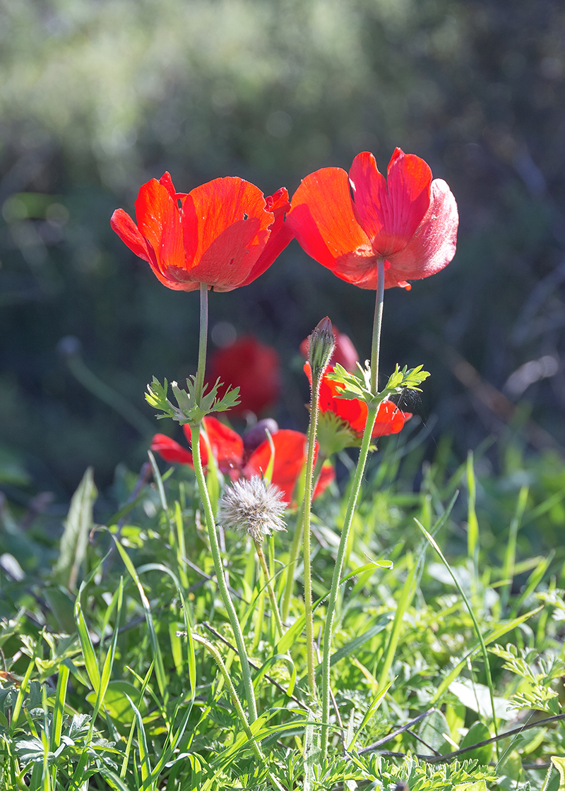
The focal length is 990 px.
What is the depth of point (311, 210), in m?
0.28
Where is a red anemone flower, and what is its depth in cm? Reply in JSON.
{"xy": [236, 460], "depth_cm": 36.3}
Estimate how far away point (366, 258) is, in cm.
28.1
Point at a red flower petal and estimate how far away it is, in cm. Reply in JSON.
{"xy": [330, 225], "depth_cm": 27.7}
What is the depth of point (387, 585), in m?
0.41
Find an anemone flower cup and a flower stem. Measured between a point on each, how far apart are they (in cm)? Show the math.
Anemone flower cup: pixel (205, 232), depth ~ 26.9 cm
Flower stem: pixel (349, 509), depth ~ 26.7 cm
Difference across the image ~ 8.4 cm
Depth difference = 26.9 - 26.7 = 0.2 cm
Total distance = sqrt(difference across the image**2 + depth difference**2) = sqrt(8.4**2 + 0.2**2) = 8.4 cm
